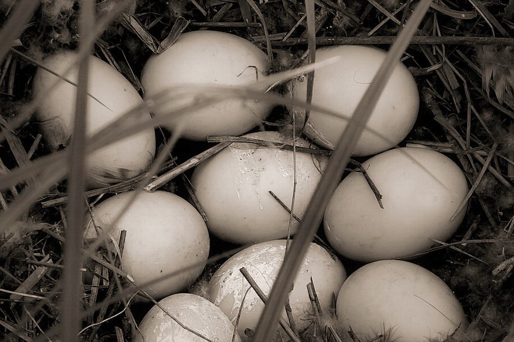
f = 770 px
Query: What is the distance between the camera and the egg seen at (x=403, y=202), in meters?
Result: 0.297 meters
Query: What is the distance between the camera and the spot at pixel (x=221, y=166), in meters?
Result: 0.317 meters
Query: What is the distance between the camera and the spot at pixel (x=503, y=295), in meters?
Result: 0.285 meters
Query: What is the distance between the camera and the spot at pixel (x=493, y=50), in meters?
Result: 0.304 meters
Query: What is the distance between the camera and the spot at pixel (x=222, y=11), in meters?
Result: 0.333 meters
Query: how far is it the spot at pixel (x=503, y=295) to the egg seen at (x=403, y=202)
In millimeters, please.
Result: 51 millimeters
